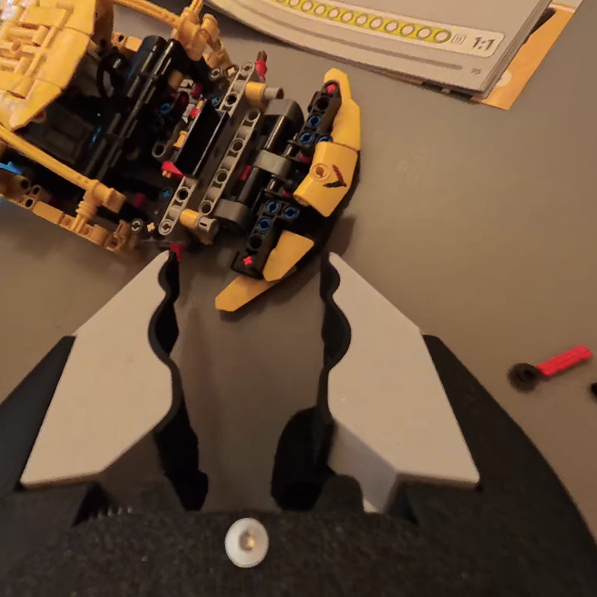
Need to know if the spot at pixel (312, 212) is further from the camera than the spot at pixel (26, 335). Nope.
Roughly how far is the spot at pixel (520, 62) from the spot at pixel (312, 212) in the actual scene (cm)? Roughly 10.5 centimetres in a straight line.
From where this photo was taken, how far away is the spot at pixel (400, 189) (cm)? 16.2 centimetres from the camera.
I'd like to know the distance between the spot at pixel (589, 456) and the spot at pixel (400, 189). Report lengths in cm. It comes to 11.2 centimetres.
What's the camera's distance to the spot at pixel (305, 398) (cm)? About 15.0 centimetres.
